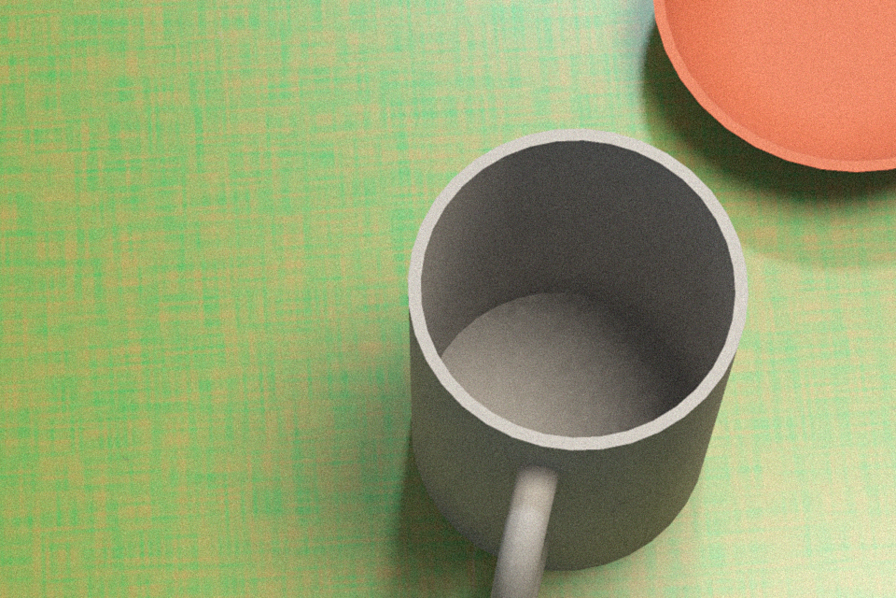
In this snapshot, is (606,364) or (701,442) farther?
(606,364)

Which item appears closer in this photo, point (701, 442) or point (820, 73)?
point (701, 442)

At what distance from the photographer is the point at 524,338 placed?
2.729 ft

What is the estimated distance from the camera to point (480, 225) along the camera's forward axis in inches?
30.13

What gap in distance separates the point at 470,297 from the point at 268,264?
0.210ft

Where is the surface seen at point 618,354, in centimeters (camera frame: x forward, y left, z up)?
(83.0, -4.6, -1.5)

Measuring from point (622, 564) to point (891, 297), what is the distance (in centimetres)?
10.7

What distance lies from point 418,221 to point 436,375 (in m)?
0.140

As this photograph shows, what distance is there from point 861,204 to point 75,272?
0.218m

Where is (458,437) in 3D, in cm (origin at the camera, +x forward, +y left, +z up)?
(73.7, -0.3, -3.3)

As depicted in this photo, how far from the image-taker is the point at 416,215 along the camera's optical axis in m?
0.848

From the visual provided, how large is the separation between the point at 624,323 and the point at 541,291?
0.024 metres

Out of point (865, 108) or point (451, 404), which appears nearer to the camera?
point (451, 404)

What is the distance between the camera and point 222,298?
0.840 metres

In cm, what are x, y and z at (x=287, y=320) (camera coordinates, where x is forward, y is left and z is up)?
(83.8, 4.4, -0.6)

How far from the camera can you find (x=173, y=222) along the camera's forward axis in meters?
0.847

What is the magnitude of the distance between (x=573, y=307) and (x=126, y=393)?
0.406 ft

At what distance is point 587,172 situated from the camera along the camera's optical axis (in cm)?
75.1

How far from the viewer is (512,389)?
2.714ft

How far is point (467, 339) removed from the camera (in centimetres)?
83.2

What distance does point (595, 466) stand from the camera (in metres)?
0.720
